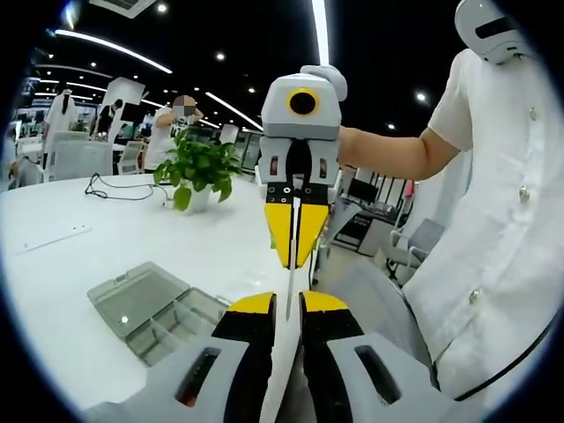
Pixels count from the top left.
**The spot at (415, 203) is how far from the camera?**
237.2cm

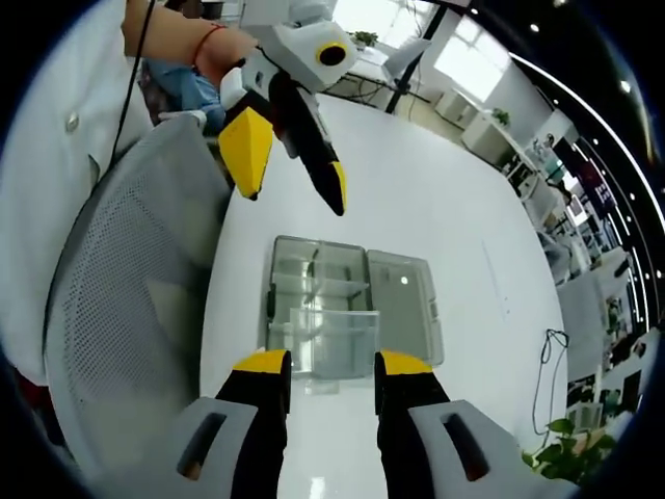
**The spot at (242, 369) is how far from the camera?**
7.9cm

